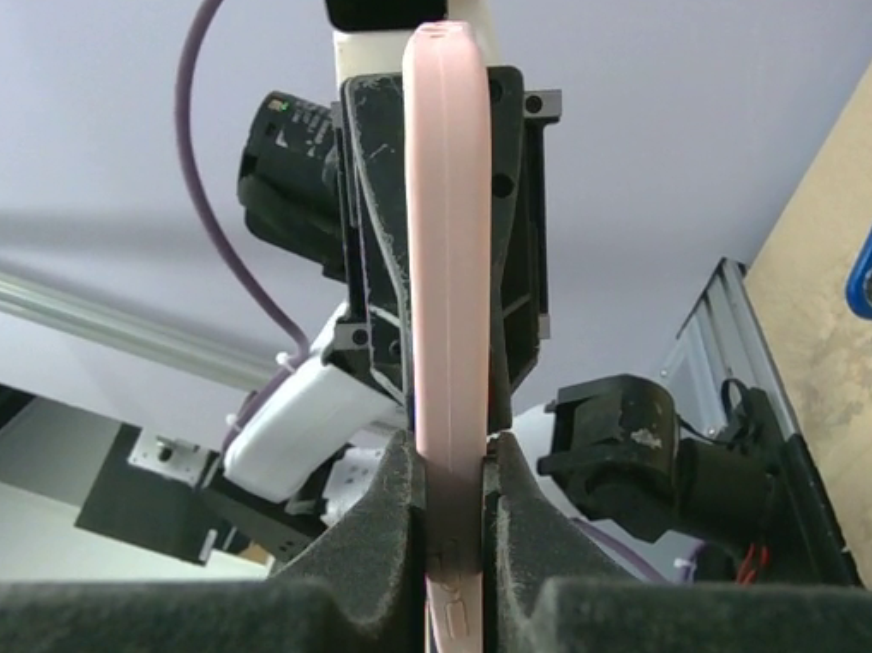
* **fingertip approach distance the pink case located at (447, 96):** 0.2 inches
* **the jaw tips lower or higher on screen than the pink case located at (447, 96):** lower
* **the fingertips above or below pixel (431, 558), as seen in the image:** above
